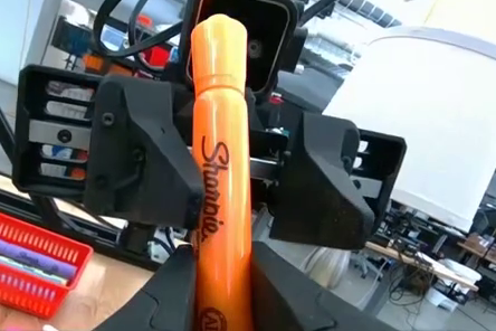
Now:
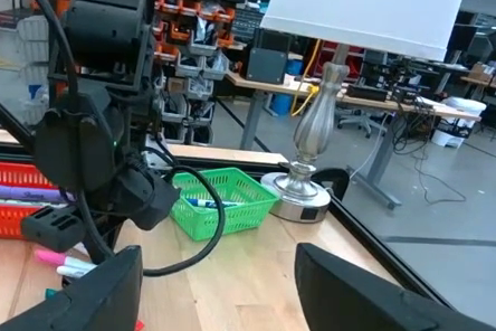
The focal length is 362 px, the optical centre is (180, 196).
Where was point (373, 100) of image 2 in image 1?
[376, 244]
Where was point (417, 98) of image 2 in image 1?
[417, 253]
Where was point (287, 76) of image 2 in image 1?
hidden
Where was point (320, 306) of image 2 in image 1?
on the gripper
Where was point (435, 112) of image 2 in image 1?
[433, 270]
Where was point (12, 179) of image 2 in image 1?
[12, 235]
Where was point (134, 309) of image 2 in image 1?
on the gripper
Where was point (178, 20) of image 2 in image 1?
hidden
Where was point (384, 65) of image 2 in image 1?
[388, 213]
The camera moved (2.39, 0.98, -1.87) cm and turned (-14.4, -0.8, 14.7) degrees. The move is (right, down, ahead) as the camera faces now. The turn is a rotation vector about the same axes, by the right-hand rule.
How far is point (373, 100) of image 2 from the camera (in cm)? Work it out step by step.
In image 1: (376, 244)
Lens distortion: small
Corrected for the turn = (376, 244) rotated by (14.4, 0.8, -14.7) degrees = (380, 100)
Disparity in x = 380 - 373 = 7 px, too small to triangulate
Depth ≈ 239.6 cm
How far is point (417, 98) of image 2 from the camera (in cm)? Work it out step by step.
In image 1: (417, 253)
Lens distortion: small
Corrected for the turn = (417, 253) rotated by (14.4, 0.8, -14.7) degrees = (423, 98)
Disparity in x = 423 - 417 = 6 px, too small to triangulate
Depth ≈ 249.0 cm
